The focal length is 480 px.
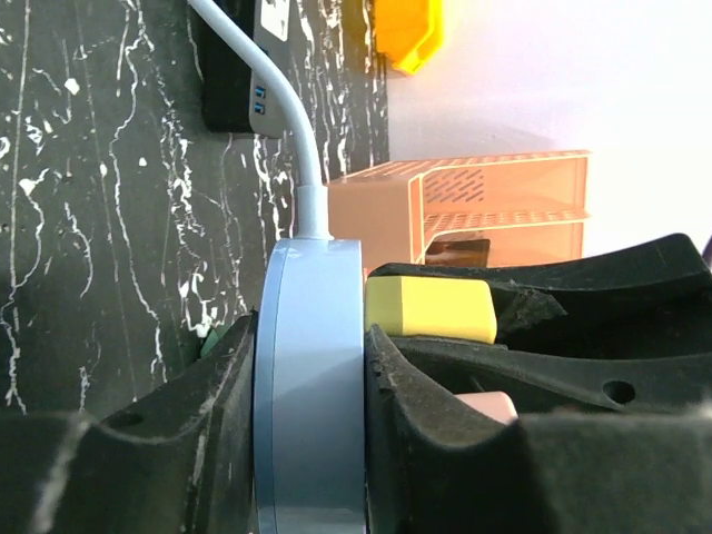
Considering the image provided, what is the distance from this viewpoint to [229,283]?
313 mm

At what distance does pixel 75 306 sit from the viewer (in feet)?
0.635

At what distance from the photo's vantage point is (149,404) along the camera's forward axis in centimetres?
8.0

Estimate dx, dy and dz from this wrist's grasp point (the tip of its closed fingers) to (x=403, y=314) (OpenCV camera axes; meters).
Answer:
(0.030, -0.003, 0.017)

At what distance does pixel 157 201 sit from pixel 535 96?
65.7cm

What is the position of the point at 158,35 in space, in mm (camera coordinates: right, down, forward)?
(-103, -121, 243)

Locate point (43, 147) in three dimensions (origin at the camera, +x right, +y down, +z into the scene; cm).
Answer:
(-12.3, -4.7, 17.9)

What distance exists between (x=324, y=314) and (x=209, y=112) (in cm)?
20.6

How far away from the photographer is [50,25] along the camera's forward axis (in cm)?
18.1

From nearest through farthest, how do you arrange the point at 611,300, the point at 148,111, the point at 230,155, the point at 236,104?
the point at 611,300 < the point at 148,111 < the point at 236,104 < the point at 230,155

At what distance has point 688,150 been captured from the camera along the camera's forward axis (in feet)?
2.320

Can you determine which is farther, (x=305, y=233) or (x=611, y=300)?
(x=611, y=300)

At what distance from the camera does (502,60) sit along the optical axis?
740 mm

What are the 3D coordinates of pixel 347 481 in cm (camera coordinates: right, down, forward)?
(-0.2, 5.0, 11.3)

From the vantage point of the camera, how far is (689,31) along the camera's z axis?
2.220 ft

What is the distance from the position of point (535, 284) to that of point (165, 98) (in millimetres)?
205

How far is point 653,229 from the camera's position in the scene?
2.422ft

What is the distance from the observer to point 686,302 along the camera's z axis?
0.189 meters

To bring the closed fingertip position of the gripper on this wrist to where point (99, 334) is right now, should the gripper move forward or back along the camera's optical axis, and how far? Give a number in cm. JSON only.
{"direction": "forward", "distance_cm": 5.8}

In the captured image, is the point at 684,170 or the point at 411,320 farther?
the point at 684,170

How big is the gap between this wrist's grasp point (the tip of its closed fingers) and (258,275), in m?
0.212

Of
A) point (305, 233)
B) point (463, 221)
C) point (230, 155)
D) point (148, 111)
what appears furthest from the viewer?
point (463, 221)

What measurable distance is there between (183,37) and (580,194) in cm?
59.2

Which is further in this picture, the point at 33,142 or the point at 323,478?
the point at 33,142

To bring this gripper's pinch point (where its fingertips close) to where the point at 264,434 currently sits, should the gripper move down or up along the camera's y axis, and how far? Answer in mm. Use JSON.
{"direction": "down", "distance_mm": 20}

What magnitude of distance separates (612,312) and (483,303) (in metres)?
0.062

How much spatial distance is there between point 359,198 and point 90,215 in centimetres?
28.4
